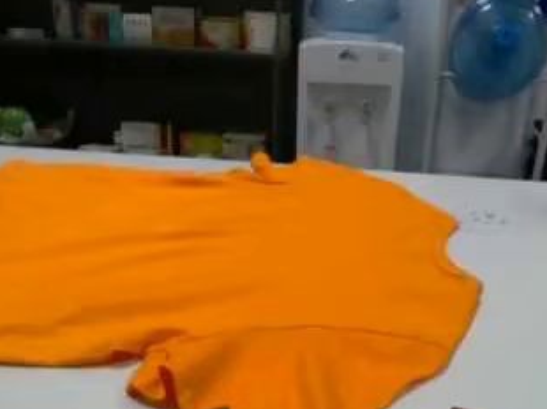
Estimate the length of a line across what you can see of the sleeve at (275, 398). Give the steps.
Actual size: about 14.8 cm
Edge pixels: (136, 398), (396, 398)
Size in the image = 396 - 136 = 260 px
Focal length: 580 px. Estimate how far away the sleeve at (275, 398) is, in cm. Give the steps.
Distance from the camera = focal length * actual size / size in the image = 580 * 14.8 / 260 = 33.0 cm
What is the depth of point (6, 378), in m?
0.344
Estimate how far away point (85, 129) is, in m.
2.164
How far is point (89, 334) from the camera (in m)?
0.383
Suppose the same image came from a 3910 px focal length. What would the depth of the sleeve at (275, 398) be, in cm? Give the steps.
Distance from the camera = focal length * actual size / size in the image = 3910 * 14.8 / 260 = 222.6 cm
